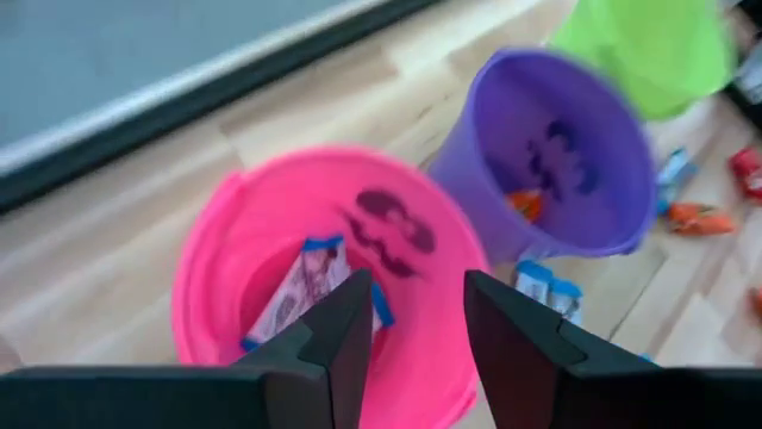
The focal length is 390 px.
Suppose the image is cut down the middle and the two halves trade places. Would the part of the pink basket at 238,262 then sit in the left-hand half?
no
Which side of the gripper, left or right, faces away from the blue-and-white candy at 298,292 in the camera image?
right
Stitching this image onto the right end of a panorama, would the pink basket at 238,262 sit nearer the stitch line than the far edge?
yes
